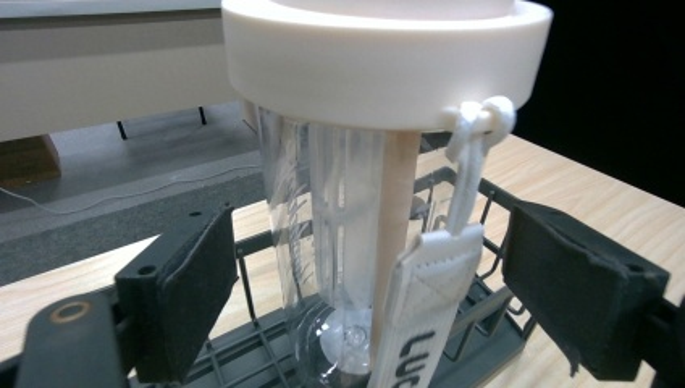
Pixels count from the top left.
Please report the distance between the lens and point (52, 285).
280 mm
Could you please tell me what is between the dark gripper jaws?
A clear container with a white lid.
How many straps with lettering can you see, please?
There is one strap with lettering.
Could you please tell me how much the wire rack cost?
Sorry, the photo can't show its price.
